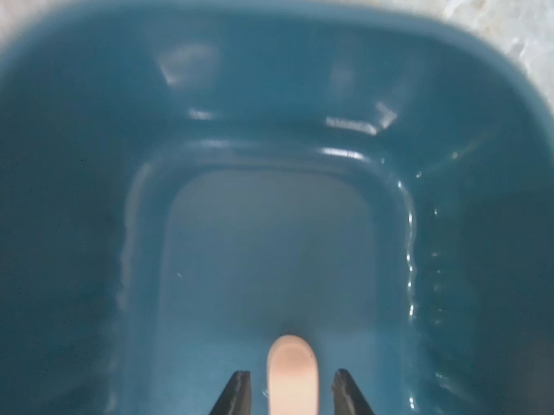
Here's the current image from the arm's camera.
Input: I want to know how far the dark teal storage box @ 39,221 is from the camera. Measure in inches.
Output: 3.5 inches
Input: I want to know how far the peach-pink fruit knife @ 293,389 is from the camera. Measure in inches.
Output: 4.3 inches
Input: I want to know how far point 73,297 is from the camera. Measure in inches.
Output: 4.0 inches
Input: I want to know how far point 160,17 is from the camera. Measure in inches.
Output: 3.1 inches
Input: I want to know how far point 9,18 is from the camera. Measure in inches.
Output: 5.7 inches
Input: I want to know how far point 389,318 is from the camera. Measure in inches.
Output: 5.0 inches
